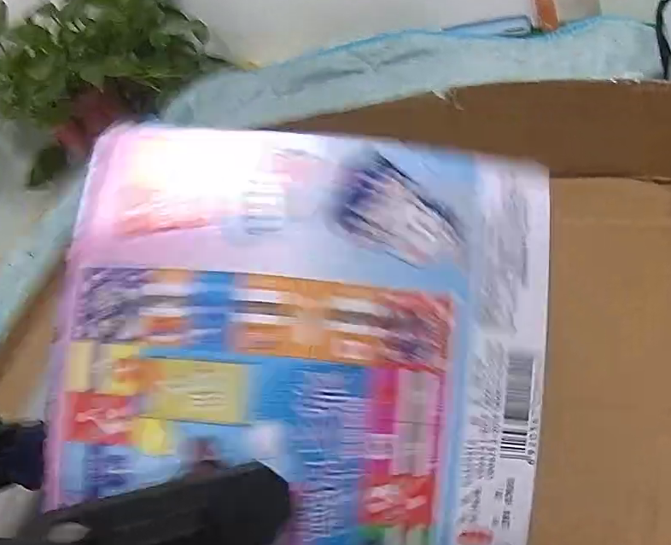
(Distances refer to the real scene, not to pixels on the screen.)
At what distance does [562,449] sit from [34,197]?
959 mm

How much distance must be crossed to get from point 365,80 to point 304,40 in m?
0.23

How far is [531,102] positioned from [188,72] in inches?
25.51

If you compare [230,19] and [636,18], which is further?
[230,19]

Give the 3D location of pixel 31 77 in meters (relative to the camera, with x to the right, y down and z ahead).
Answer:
(-0.463, -0.337, 0.682)

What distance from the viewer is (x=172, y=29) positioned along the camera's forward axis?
2.540 ft

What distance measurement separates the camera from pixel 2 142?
0.79 m

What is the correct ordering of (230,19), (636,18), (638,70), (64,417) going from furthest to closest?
(230,19) → (636,18) → (638,70) → (64,417)

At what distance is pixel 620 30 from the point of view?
1.755 ft

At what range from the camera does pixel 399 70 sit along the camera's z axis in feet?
2.17

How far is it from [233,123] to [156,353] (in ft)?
2.07

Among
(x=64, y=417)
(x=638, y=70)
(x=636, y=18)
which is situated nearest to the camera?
(x=64, y=417)

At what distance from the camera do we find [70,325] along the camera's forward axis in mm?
134

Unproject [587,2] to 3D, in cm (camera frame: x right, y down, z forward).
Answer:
(30.8, -37.5, 56.1)

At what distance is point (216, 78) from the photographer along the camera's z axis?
0.80 m

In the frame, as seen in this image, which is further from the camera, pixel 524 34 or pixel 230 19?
pixel 230 19

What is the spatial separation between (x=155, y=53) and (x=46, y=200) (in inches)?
13.74

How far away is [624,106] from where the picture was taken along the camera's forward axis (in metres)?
0.28

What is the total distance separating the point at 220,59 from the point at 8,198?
0.44 metres

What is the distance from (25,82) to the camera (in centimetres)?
68.8

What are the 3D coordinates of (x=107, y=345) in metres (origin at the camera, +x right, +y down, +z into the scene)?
(-0.063, 0.017, 0.134)

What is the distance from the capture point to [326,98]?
2.189ft
